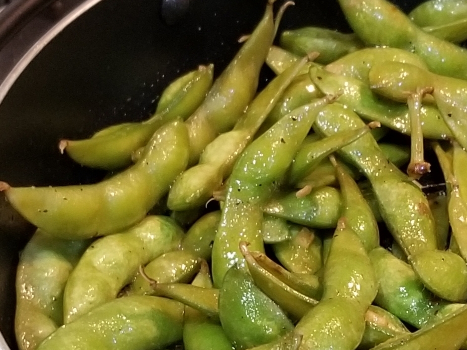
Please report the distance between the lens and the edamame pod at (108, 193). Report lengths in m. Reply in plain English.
The edamame pod at (108, 193) appears at a camera distance of 0.367m.
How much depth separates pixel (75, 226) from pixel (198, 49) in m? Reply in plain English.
The offset in depth of pixel (198, 49) relative to pixel (75, 226) is 0.060m.
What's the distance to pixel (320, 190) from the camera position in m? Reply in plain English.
The distance from the camera to pixel (320, 190) is 0.374m.
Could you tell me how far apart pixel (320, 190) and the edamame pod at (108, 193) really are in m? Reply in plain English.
Pixel (320, 190) and the edamame pod at (108, 193) are 0.055m apart.
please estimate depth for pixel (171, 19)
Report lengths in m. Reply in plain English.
The distance between the lens and pixel (171, 19) is 0.402m.
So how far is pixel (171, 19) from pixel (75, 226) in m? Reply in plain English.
The estimated distance from pixel (75, 226) to pixel (171, 19) is 0.076m.
